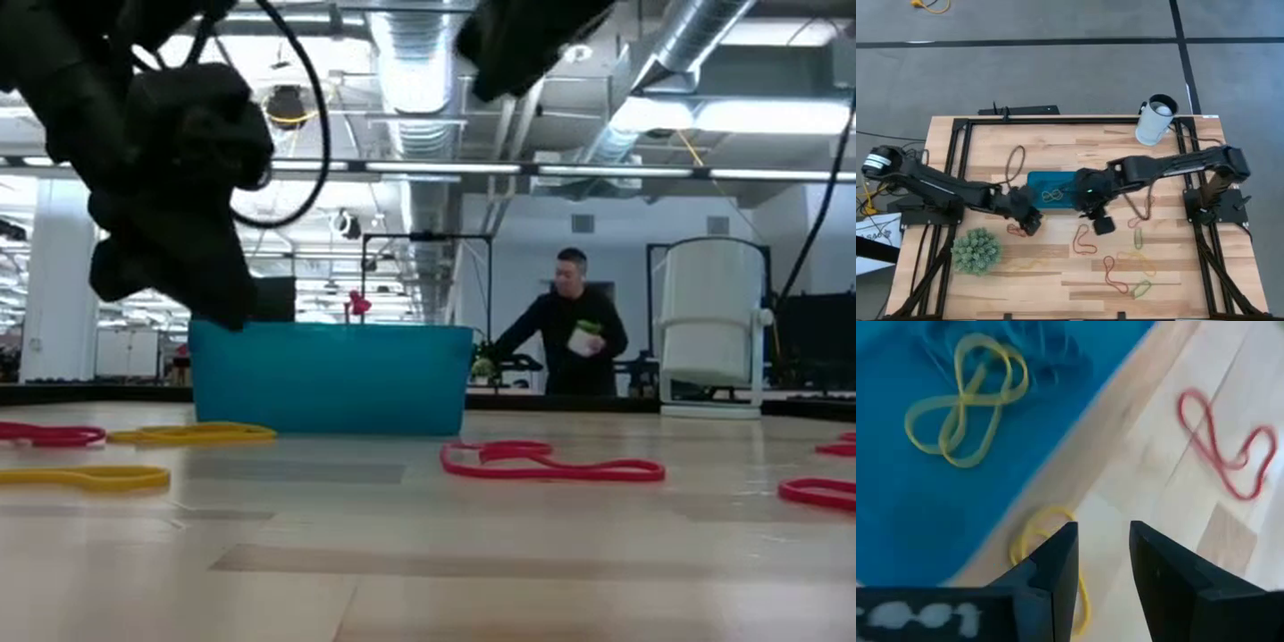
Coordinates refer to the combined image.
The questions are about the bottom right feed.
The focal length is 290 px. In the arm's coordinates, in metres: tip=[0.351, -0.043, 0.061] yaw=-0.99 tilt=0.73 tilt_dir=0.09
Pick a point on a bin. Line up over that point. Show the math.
Bin: pixel (874, 490)
Spot straight below the gripper: (1054, 546)
Offset right in the picture ≈ -0.093 m
Offset up in the picture ≈ 0.025 m
Picture right, in the arm's axes = (cos(yaw), sin(yaw)) = (cos(-0.99), sin(-0.99)) = (0.549, -0.836)
Picture up, in the arm's axes = (-sin(yaw), cos(yaw)) = (0.836, 0.549)
Move = offset right · picture right + offset up · picture up = -0.093 · (0.549, -0.836) + 0.025 · (0.836, 0.549) = (-0.030, 0.091) m
Target = tip + move = (0.351, -0.043) + (-0.030, 0.091) = (0.321, 0.048) m
Distance to move = √((-0.030)² + 0.091²) = 0.096 m
Lined up to begin with (within 0.02 m)? 0.096 ≥ 0.02, so no
